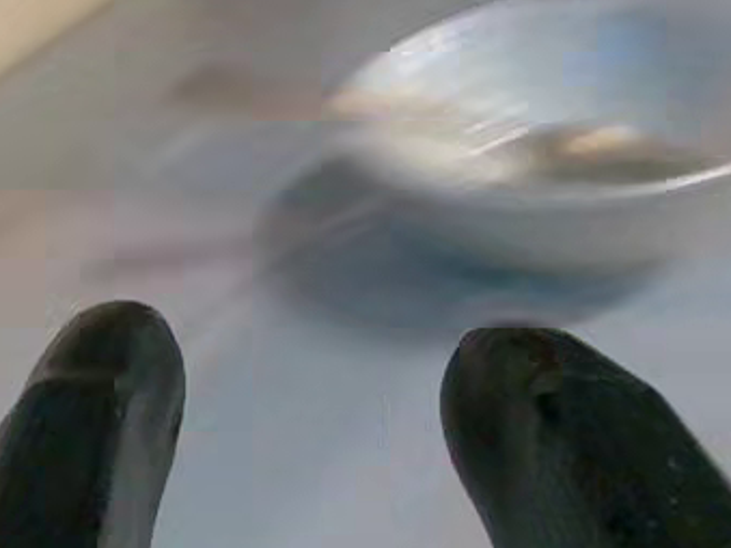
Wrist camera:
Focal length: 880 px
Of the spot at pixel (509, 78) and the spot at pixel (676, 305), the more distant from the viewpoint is the spot at pixel (509, 78).
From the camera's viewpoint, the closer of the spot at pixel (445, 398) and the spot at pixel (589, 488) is the spot at pixel (589, 488).
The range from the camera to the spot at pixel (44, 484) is 2.4 inches.
